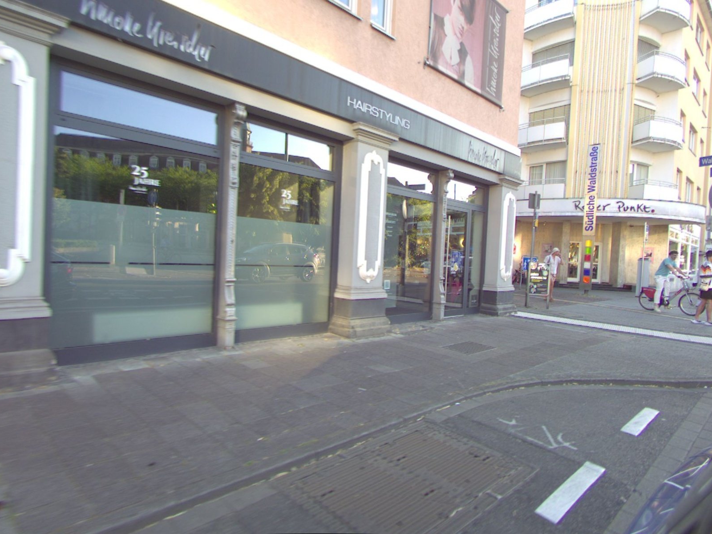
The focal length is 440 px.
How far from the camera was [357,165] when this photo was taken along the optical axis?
6.96m

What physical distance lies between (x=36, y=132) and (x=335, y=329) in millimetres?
4620

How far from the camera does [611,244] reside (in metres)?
25.7

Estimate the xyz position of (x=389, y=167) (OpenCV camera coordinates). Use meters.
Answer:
(0.65, -1.93, 8.95)

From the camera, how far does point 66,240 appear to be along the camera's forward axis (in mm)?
4316

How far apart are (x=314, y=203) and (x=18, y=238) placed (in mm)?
4281

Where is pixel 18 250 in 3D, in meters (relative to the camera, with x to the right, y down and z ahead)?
(-3.00, -0.14, 3.71)

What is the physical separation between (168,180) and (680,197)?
2295cm

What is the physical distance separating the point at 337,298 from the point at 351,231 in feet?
3.50

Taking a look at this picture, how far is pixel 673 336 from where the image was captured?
9.21 meters

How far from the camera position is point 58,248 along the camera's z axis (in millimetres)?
4277

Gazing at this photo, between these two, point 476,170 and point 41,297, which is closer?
point 41,297

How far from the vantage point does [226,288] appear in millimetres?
5508

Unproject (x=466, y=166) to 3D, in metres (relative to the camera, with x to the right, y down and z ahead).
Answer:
(2.29, -2.02, 9.40)

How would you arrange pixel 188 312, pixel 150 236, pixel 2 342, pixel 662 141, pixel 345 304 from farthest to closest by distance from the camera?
pixel 662 141, pixel 345 304, pixel 188 312, pixel 150 236, pixel 2 342

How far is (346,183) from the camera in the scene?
710cm

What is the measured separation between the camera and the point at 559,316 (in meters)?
11.0

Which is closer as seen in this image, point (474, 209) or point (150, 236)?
point (150, 236)

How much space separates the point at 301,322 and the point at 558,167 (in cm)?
2230

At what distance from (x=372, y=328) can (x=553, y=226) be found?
883 inches

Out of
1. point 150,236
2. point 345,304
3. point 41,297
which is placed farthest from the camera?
point 345,304

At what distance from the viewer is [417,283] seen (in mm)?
13071

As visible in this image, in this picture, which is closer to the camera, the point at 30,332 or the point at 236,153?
the point at 30,332
